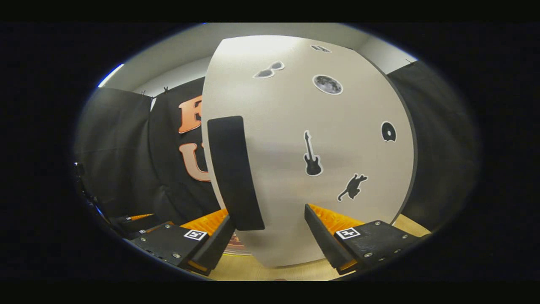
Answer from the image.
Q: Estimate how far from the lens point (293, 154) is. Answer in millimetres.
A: 157mm
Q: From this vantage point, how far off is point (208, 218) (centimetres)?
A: 10.5cm
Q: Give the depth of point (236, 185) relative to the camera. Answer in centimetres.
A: 11.4cm
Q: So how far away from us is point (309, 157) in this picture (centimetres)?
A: 15.8cm
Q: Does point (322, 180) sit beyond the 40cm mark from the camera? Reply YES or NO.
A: NO
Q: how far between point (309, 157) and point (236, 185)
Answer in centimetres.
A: 9.3cm
